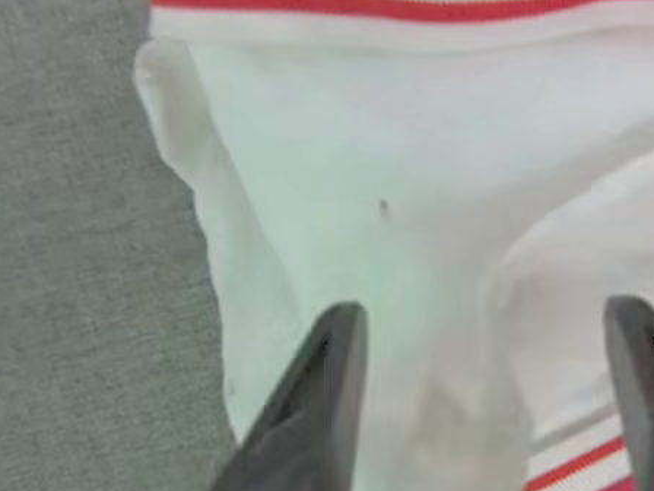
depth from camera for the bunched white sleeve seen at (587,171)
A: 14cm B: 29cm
A

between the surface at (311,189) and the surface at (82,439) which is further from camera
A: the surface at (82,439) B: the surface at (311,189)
A

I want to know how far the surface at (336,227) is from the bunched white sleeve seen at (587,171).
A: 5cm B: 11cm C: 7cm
A

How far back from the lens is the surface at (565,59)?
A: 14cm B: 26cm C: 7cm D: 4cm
A

